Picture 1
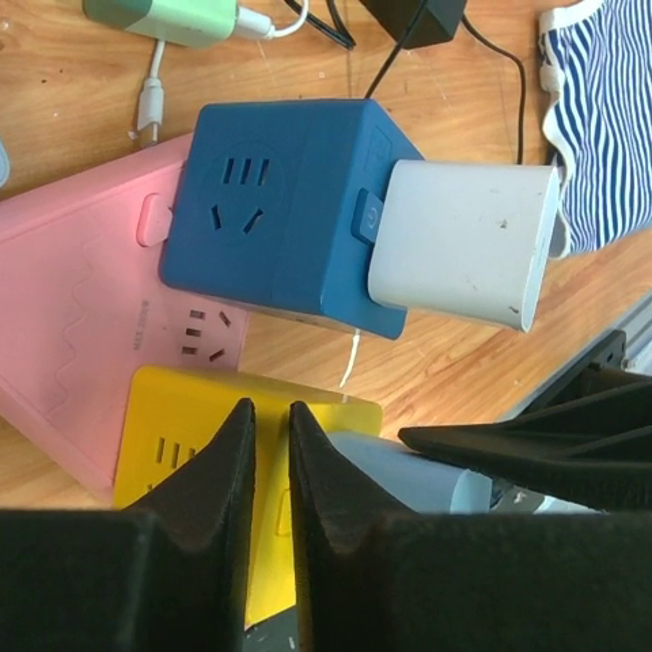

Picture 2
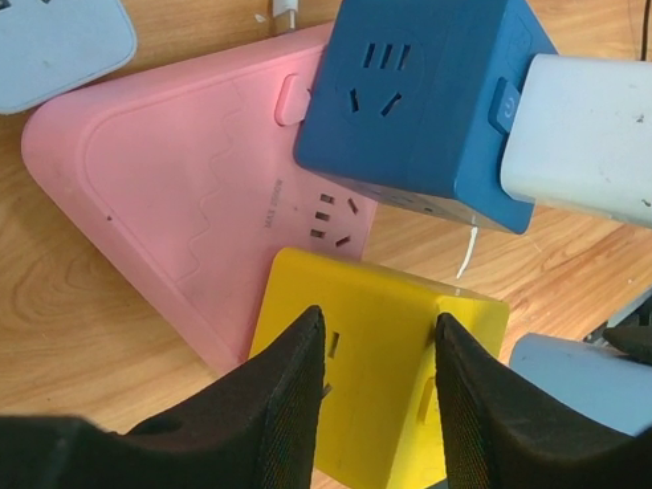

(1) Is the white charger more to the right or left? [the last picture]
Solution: right
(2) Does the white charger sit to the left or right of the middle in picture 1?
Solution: right
